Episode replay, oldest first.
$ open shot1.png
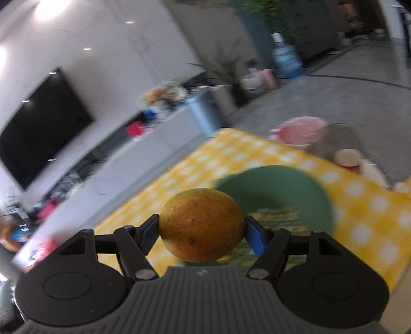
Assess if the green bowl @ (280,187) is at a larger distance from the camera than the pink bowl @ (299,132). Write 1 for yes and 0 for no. 0
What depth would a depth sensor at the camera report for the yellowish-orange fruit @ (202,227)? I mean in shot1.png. 10.6 centimetres
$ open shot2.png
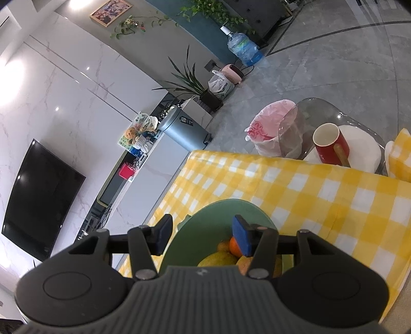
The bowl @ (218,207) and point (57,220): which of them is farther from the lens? point (57,220)
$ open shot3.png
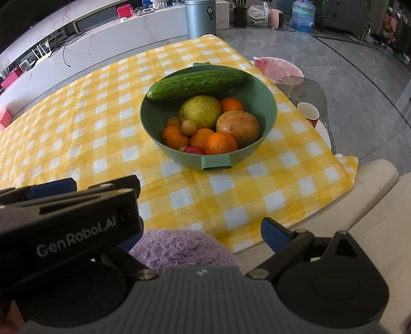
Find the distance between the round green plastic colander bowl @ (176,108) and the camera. 32.6 centimetres
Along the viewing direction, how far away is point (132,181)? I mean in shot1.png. 170.6 centimetres
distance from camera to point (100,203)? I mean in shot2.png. 178.6 centimetres
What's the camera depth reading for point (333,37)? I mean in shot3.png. 155.3 centimetres
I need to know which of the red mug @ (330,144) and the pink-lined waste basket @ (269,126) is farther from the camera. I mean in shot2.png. the pink-lined waste basket
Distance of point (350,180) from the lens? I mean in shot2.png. 19.2 centimetres
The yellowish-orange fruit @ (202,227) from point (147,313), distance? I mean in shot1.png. 7.0 centimetres
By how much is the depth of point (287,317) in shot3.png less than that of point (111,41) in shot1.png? 133.9 centimetres
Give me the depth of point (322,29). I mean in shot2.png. 118.8 centimetres
